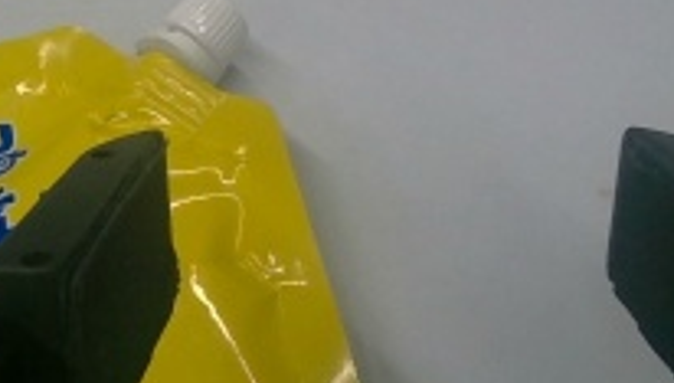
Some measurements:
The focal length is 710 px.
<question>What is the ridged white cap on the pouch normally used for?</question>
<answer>Sealing the pouch's spout</answer>
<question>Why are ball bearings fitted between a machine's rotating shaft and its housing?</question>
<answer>They reduce friction so that the shaft can turn smoothly.</answer>
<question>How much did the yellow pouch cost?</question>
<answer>I can't tell the pouch's price from the photo.</answer>
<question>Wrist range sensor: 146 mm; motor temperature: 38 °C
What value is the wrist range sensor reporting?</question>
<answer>146 mm</answer>
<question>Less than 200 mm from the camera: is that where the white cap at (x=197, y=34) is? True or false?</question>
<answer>True.</answer>
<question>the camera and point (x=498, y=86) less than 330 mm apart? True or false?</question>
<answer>True.</answer>
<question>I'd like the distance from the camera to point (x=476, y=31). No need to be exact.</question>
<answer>About 199 mm.</answer>
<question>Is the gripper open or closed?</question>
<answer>The gripper is open.</answer>
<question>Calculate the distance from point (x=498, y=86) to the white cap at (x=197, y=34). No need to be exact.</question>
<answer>About 79 mm.</answer>
